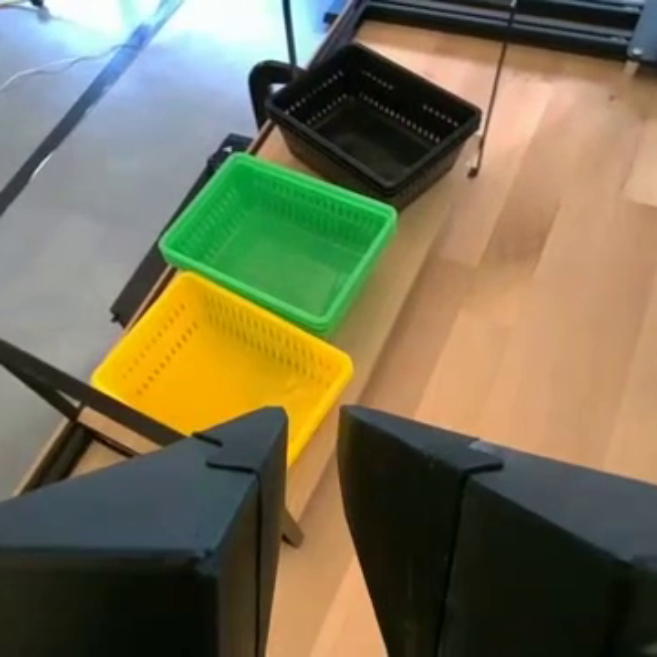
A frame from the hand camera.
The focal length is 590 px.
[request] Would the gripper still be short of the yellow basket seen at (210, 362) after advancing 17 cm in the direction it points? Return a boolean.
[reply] True
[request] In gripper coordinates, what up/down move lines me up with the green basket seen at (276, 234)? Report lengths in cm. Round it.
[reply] In gripper coordinates, the vertical correction needed to align with the green basket seen at (276, 234) is 4 cm down.
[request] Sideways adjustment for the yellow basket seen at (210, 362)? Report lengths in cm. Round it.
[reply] Estimate: 5 cm to the left.
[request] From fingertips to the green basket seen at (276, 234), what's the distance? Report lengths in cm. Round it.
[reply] The green basket seen at (276, 234) is 44 cm away.
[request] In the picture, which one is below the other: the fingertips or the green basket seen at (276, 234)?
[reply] The fingertips appear below the green basket seen at (276, 234) in the picture.
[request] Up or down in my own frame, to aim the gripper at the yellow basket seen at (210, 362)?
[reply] For pointing at the yellow basket seen at (210, 362), the required vertical shift in the end effector's frame is down.
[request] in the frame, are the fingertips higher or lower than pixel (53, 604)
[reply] In the frame, the fingertips appear higher than pixel (53, 604).
